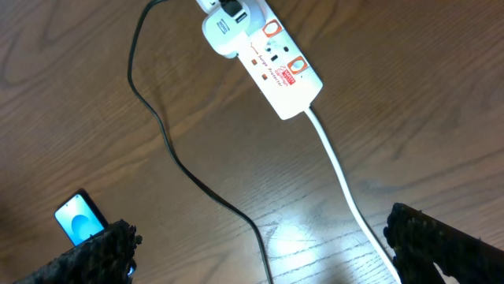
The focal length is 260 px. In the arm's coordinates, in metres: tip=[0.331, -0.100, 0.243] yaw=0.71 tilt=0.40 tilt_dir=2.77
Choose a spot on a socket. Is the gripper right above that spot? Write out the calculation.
Socket: at (271, 58)
Spot straight below the gripper: (287, 152)
Offset right in the picture: about -0.020 m
Offset up in the picture: about 0.116 m
Picture right, in the arm's axes = (cos(yaw), sin(yaw)) = (cos(0.71), sin(0.71)) = (0.758, 0.652)
Picture up, in the arm's axes = (-sin(yaw), cos(yaw)) = (-0.652, 0.758)
Move = offset right * picture right + offset up * picture up = -0.020 * (0.758, 0.652) + 0.116 * (-0.652, 0.758) = (-0.091, 0.075) m
Target = tip + move = (0.331, -0.100) + (-0.091, 0.075) = (0.240, -0.025) m
Length of the move = sqrt((-0.091)^2 + 0.075^2) = 0.118 m
Lined up (within 0.02 m)? 0.118 >= 0.02, so no
